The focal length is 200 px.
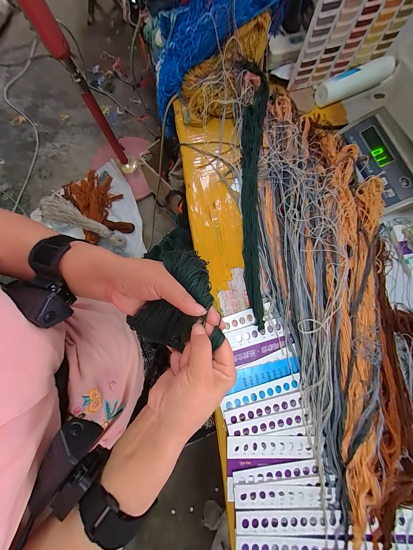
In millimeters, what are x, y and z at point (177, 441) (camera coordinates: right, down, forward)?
(-24, 138, 165)

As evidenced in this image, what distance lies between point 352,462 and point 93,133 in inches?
63.70

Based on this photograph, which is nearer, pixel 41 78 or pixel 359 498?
pixel 359 498

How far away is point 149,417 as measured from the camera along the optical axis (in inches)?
7.12

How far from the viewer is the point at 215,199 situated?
38.8 centimetres

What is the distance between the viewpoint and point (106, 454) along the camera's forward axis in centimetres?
18.5

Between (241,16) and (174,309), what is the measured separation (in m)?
0.531

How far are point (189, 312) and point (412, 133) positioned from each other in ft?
1.463

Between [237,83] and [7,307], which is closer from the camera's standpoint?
[7,307]

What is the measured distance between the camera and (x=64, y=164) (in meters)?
1.083

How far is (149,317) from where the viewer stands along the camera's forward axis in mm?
211

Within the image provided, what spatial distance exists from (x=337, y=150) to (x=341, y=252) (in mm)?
202

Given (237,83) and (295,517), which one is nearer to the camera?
(295,517)

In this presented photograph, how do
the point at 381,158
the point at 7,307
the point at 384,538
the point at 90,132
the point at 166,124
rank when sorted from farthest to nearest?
the point at 90,132 → the point at 166,124 → the point at 381,158 → the point at 384,538 → the point at 7,307

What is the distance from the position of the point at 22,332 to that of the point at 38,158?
4.469ft

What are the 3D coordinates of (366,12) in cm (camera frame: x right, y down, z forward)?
(26.1, -42.8, 32.5)

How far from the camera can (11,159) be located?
108.7 centimetres

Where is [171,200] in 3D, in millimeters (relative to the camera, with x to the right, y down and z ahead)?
(-123, -262, 703)

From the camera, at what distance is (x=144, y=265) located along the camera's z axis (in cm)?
20.3

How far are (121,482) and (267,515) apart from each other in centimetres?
24.8

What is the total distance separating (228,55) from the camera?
38.4cm

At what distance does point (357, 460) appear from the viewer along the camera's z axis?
0.274 metres

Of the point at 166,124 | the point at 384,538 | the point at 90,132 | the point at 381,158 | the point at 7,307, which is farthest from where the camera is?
the point at 90,132
